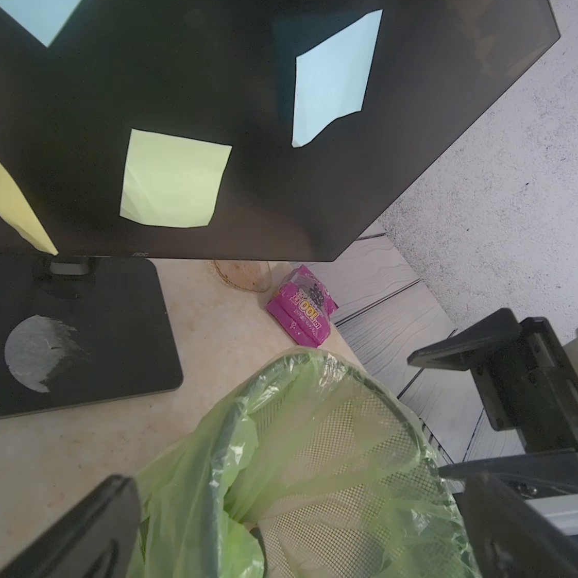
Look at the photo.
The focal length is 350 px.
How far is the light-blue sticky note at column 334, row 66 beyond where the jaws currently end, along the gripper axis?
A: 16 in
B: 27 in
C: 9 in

C: 9 in

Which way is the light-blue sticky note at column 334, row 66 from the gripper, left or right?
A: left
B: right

B: right

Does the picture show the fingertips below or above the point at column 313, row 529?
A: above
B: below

A: above

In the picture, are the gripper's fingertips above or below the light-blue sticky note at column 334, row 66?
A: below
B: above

A: below

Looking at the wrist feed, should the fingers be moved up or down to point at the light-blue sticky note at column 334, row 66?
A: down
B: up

B: up

